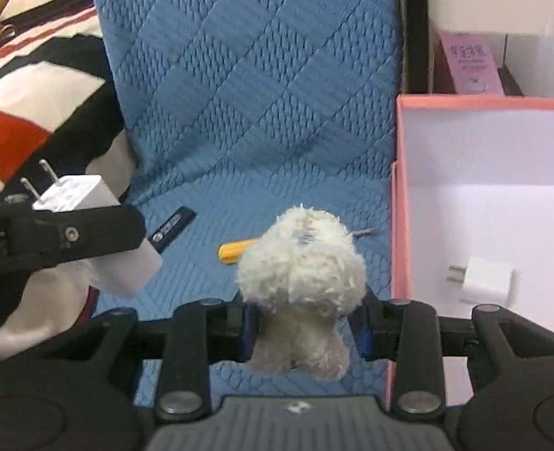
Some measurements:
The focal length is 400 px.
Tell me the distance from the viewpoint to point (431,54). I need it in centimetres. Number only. 36.3
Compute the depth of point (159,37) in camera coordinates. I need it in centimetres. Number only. 43.0
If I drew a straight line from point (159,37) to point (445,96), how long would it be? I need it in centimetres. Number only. 33.2
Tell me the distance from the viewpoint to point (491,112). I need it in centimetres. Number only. 36.6
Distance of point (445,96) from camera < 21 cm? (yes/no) No
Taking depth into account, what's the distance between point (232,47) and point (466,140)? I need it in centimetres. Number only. 27.8
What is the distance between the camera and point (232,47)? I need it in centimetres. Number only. 42.0
